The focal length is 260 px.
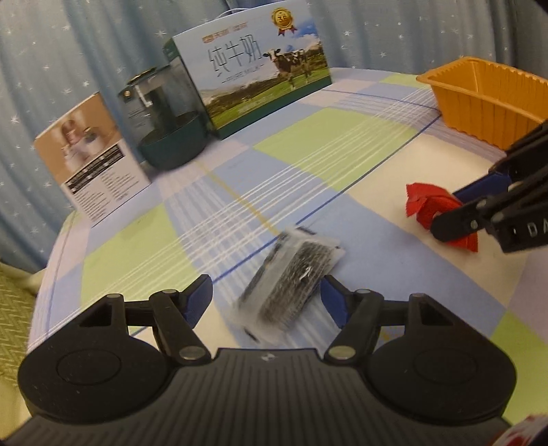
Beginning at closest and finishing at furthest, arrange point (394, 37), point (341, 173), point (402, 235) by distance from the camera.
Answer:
point (402, 235) < point (341, 173) < point (394, 37)

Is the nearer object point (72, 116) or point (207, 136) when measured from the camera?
point (72, 116)

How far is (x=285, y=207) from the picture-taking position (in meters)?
0.239

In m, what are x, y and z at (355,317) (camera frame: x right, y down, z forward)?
(0.030, 0.034, 0.078)

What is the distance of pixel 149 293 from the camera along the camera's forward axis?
21.2cm

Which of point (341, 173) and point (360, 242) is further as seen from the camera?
point (341, 173)

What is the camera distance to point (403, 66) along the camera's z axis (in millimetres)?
653

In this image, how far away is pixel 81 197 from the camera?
331mm

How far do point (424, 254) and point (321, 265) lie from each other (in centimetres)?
7.7

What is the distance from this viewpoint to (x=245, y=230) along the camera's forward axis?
0.766 ft

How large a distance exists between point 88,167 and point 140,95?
0.137 metres

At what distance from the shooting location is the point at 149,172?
425 millimetres

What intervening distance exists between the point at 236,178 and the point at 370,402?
0.282 metres

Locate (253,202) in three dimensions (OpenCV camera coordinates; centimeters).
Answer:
(-1.5, -1.5, 25.9)

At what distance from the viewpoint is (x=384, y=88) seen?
1.269ft

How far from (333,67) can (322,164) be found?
49.3 cm

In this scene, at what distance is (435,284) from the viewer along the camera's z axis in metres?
0.137

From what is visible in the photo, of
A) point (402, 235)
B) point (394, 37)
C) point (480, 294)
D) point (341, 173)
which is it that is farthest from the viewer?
point (394, 37)

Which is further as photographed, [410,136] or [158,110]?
[158,110]

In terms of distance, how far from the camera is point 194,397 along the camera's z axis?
44 mm

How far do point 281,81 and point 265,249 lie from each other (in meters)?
0.350

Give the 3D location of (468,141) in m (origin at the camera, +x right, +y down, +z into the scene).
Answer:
(0.233, -0.088, 0.220)

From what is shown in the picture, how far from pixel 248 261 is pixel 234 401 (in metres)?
0.162
